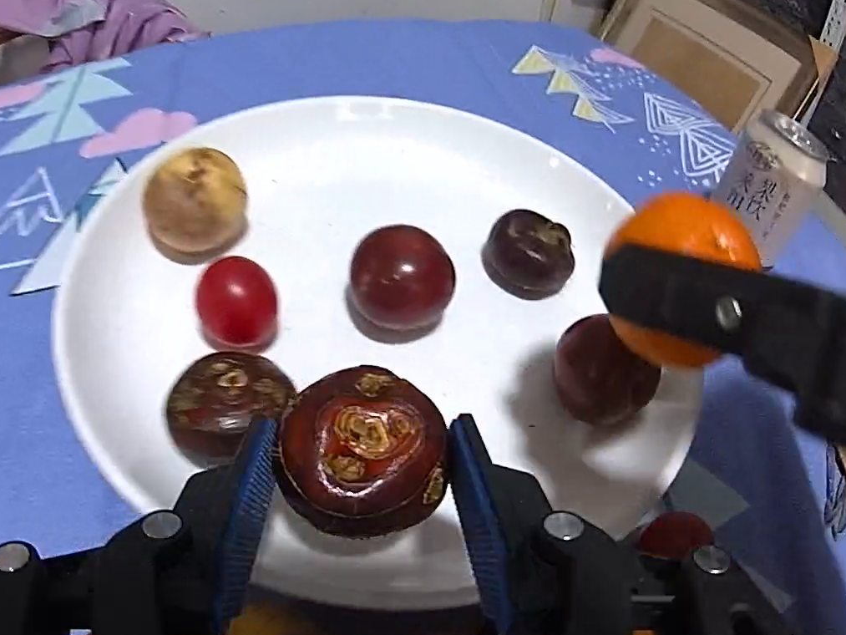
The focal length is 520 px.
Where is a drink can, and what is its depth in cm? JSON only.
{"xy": [774, 175], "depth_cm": 22.0}
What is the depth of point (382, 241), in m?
0.185
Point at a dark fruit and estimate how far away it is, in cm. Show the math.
Position in the image: (361, 436)
Opposite edges: (280, 451), (443, 451)
Size in pixels = 443 − 280 = 163 px
True size ≈ 3.6 cm
Distance = focal length × true size ÷ size in pixels = 520 × 3.6 ÷ 163 = 11.5 cm
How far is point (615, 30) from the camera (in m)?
1.172
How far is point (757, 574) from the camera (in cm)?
13.8
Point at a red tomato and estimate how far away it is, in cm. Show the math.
Position in the image: (235, 292)
Opposite edges: (195, 302), (276, 302)
Size in pixels = 276 − 195 = 81 px
True size ≈ 2.9 cm
Distance = focal length × true size ÷ size in pixels = 520 × 2.9 ÷ 81 = 18.6 cm
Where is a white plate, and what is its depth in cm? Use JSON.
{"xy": [328, 168], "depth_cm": 26.6}
